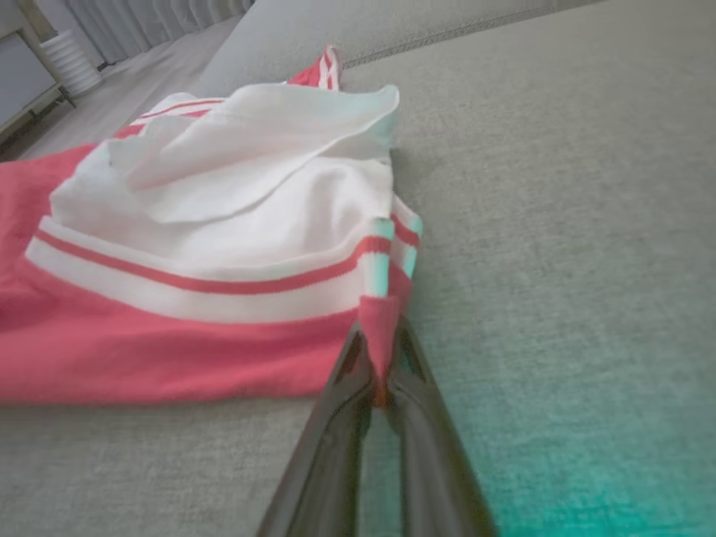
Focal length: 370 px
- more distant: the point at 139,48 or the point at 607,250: The point at 139,48.
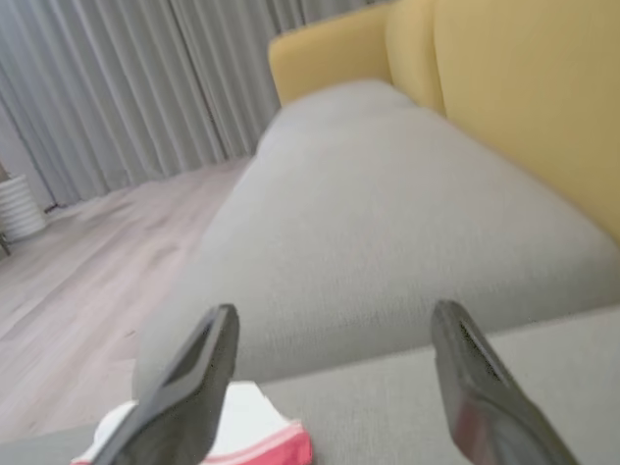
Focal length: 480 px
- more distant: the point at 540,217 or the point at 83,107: The point at 83,107.
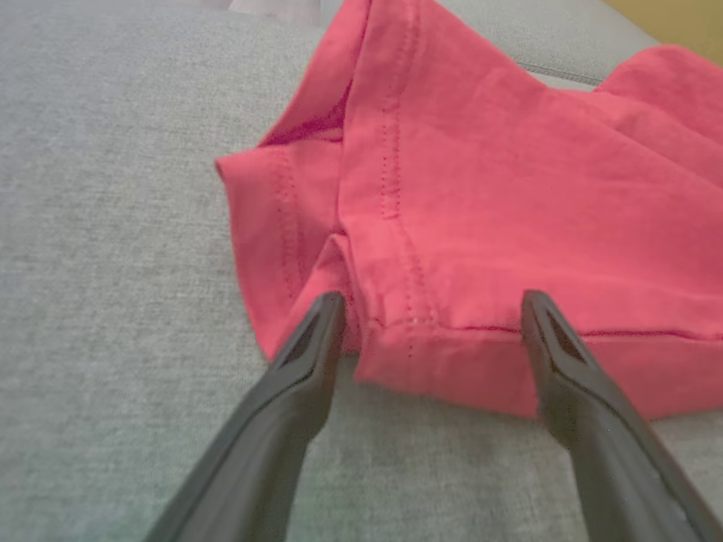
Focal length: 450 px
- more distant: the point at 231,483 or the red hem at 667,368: The red hem at 667,368.
